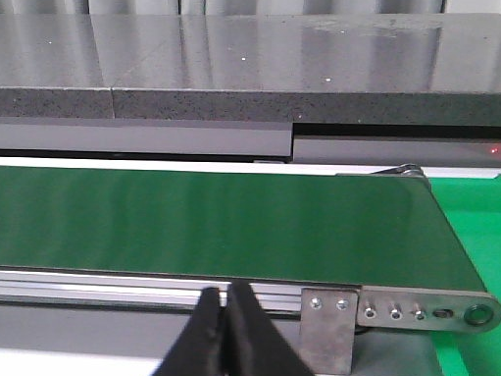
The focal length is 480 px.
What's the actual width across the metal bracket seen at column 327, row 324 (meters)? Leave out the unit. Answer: 0.033
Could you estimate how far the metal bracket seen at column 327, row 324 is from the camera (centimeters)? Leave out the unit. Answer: 29.2
